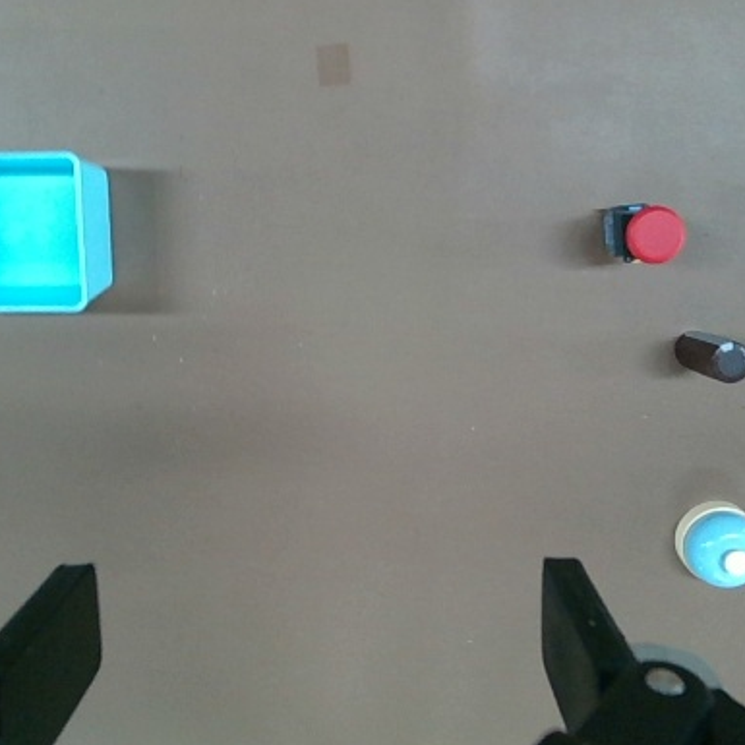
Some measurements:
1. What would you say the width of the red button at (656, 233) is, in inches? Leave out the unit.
1.6
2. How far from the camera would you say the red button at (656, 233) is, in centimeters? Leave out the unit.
49.6
